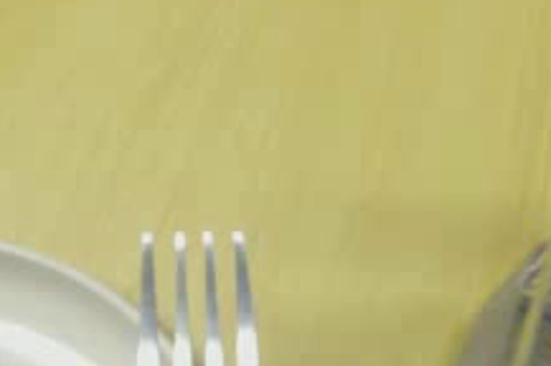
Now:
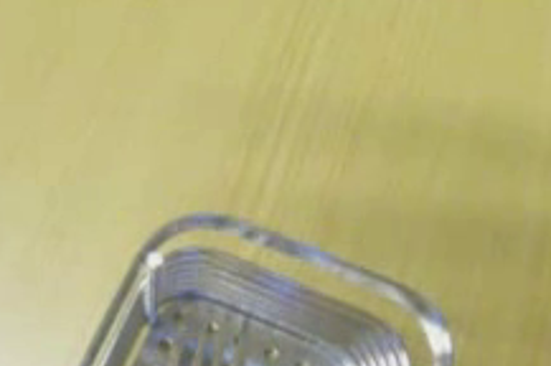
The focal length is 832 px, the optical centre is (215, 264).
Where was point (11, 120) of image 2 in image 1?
[296, 151]
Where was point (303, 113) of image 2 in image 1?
out of view
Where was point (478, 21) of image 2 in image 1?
out of view
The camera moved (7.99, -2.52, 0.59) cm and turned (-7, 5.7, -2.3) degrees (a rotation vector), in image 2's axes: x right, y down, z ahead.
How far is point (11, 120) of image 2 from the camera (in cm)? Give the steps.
Same point in image 1: (296, 151)
Lens distortion: too large to triangulate
Depth by eye ≈ 30.5 cm
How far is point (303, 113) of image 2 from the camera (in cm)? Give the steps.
Same point in image 1: out of view, so can't triangulate
Depth by eye ≈ 31.2 cm
